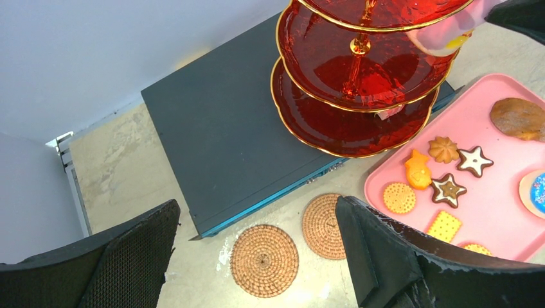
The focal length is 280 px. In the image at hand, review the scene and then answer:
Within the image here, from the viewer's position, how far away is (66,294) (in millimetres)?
66

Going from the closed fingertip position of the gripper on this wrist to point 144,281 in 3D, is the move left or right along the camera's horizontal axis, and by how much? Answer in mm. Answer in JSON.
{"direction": "left", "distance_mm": 43}

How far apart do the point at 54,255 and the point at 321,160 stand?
0.361 metres

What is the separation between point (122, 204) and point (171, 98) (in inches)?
8.24

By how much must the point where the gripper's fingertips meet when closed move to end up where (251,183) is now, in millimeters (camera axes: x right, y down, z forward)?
(-30, 16, 273)

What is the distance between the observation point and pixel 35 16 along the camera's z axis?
370mm

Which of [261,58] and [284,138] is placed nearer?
[284,138]

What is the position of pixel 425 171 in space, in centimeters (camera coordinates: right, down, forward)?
(22.3, 2.1, 41.3)

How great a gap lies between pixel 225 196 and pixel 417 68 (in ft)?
1.002

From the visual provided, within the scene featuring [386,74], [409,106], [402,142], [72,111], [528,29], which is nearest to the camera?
[528,29]

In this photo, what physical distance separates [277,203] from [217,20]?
34.9 cm

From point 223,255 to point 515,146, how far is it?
0.481 meters

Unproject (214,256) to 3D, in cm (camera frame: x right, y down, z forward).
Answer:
(-10.0, 16.1, 44.4)

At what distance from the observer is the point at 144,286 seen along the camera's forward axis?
105mm

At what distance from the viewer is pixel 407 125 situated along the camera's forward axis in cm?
38.3

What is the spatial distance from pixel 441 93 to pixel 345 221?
0.375 m

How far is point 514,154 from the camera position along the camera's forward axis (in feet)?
1.351

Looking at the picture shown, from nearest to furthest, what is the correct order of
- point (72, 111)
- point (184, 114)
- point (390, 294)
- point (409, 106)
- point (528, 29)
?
point (390, 294), point (528, 29), point (409, 106), point (184, 114), point (72, 111)

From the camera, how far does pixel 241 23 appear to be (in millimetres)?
536

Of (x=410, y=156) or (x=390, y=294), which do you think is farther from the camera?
(x=410, y=156)

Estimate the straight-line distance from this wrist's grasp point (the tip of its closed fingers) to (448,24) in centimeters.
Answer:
20.9

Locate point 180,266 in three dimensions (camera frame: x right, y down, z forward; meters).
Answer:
(-0.156, 0.179, 0.448)

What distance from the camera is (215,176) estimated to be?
43.3cm

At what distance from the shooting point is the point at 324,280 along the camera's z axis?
41.0 centimetres

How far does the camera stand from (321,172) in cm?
44.1

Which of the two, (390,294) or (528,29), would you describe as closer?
(390,294)

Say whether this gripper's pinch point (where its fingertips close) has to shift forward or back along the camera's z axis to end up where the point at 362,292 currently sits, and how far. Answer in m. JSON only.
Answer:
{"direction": "back", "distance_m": 0.036}
